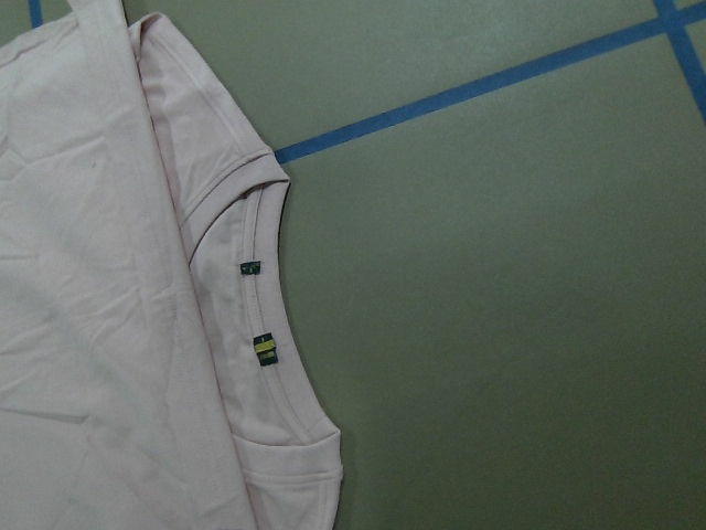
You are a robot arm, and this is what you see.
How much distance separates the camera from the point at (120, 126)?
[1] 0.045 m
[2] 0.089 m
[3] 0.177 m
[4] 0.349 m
[4] 0.349 m
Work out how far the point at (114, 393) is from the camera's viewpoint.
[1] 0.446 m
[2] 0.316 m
[2] 0.316 m
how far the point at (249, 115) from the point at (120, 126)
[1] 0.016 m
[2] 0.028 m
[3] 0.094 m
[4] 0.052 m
[3] 0.094 m
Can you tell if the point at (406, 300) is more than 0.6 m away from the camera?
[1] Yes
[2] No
[2] No
